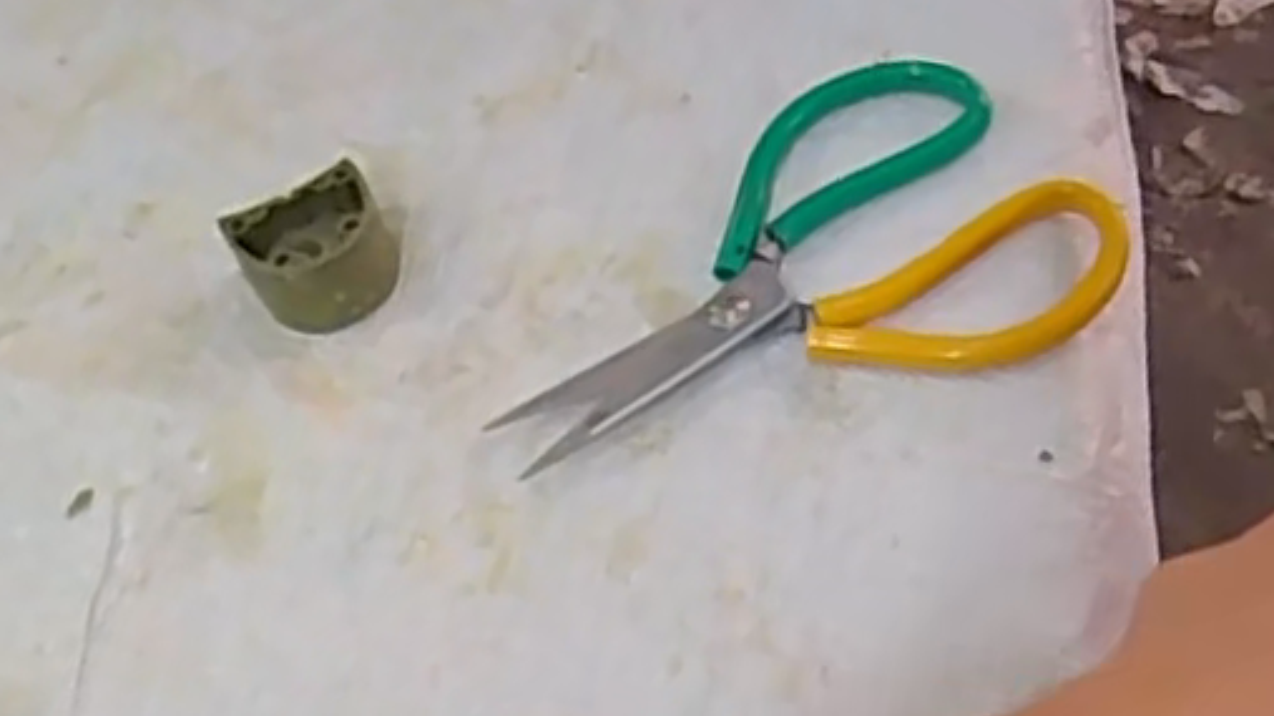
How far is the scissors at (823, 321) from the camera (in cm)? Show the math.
Opposite edges: (491, 421), (1126, 274)
True size across the view ≈ 20.1 cm
Size in the image = √((1126 − 491)² + (421 − 274)²) = 652 px
Focal length ≈ 1510 px
Distance = focal length × true size ÷ size in the image = 1510 × 20.1 ÷ 652 = 46.6 cm
